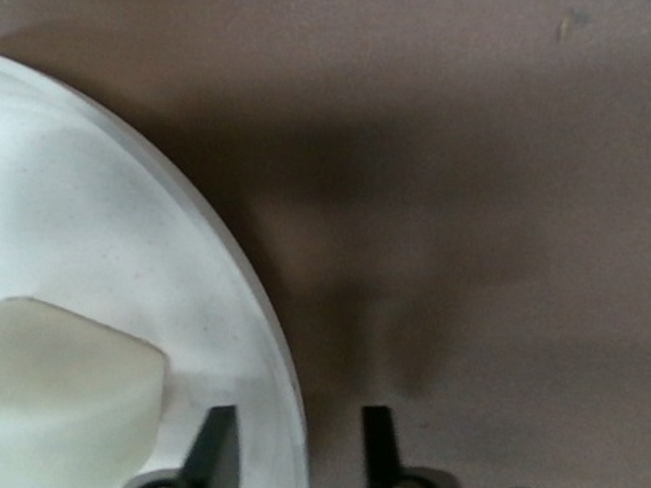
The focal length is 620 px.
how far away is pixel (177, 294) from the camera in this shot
175 millimeters.
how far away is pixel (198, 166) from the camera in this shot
160 millimeters.
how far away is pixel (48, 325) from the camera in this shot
188 millimeters.
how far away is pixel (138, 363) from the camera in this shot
182 millimeters.
